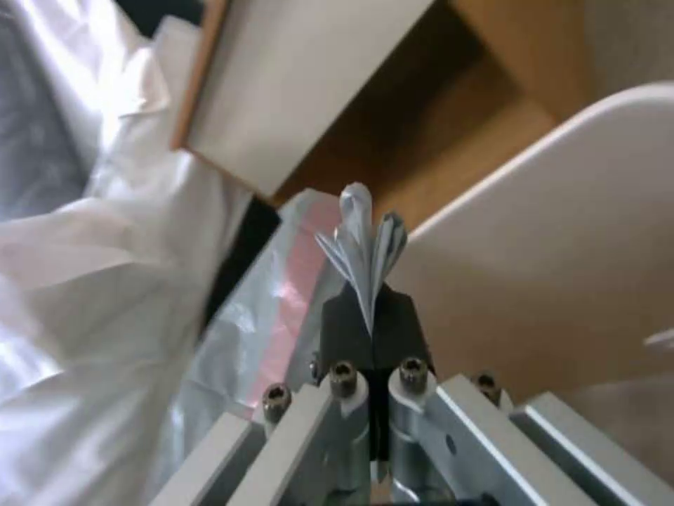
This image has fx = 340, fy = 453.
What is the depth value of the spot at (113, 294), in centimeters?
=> 41.4cm
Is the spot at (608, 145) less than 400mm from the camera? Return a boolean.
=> true
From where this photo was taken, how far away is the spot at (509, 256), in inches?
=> 9.8in
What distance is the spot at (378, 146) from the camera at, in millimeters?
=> 735mm
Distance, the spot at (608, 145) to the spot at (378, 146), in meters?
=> 0.579m
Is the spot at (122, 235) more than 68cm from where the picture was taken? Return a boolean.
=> false
